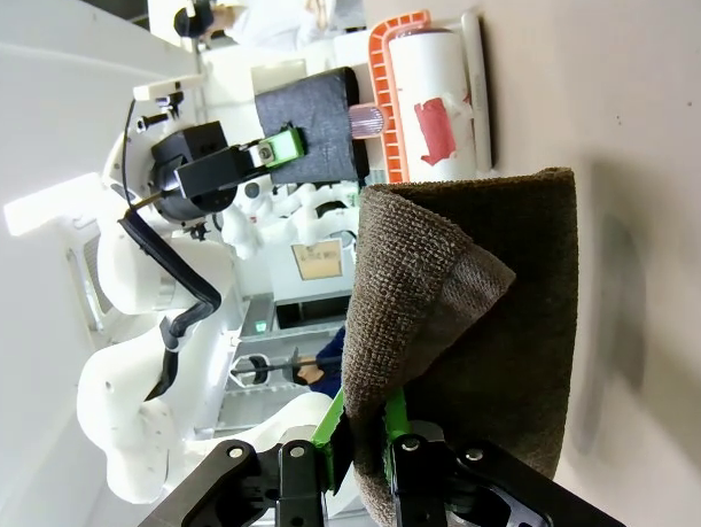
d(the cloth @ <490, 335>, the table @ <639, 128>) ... 9.4 cm.
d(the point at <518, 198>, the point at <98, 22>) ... 370.1 cm.
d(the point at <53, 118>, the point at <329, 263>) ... 223.9 cm.
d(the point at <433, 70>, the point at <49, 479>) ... 240.2 cm.
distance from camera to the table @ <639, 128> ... 12.0 cm.
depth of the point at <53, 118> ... 206.1 cm.
